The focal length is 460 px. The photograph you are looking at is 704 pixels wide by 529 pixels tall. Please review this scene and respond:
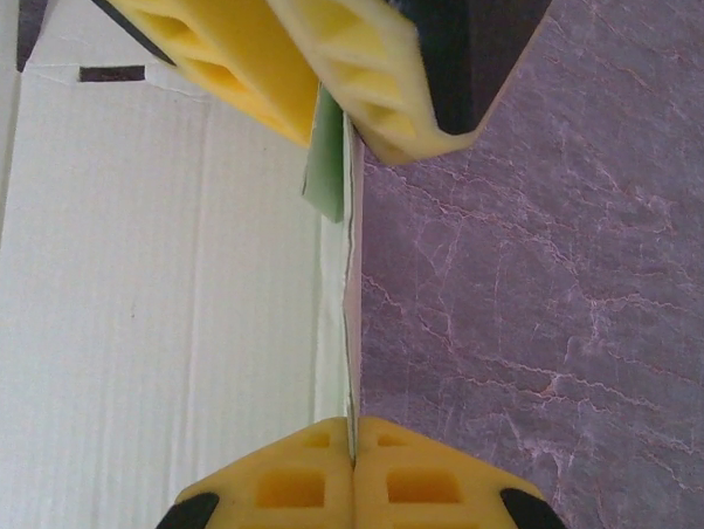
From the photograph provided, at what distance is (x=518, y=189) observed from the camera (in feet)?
0.721

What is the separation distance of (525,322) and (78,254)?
170 mm

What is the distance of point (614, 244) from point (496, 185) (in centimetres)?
7.2

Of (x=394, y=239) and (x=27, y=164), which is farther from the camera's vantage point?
(x=394, y=239)

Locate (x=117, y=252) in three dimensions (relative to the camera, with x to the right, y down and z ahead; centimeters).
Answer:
(-6.7, -0.3, 13.0)

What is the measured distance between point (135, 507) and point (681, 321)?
9.93 inches

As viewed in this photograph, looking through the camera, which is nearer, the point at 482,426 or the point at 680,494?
the point at 482,426

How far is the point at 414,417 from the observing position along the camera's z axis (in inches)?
6.64

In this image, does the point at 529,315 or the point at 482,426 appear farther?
the point at 529,315

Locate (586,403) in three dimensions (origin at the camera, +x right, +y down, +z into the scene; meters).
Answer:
(0.101, 0.060, 0.195)

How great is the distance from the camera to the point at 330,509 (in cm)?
6.1

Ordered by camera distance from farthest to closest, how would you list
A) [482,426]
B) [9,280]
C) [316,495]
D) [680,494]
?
[680,494]
[482,426]
[9,280]
[316,495]

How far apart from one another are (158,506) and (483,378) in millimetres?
123

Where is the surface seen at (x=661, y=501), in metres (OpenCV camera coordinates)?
(0.132, 0.101, 0.193)

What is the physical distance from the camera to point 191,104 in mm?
140

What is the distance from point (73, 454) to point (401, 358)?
0.355 ft

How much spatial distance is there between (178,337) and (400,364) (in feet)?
0.271

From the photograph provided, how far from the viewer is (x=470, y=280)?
19.5 cm

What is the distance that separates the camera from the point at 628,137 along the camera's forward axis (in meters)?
0.260

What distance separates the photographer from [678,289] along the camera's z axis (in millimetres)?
236

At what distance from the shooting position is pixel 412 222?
194 mm

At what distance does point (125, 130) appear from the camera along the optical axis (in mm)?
136

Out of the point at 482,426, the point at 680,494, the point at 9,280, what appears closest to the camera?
the point at 9,280
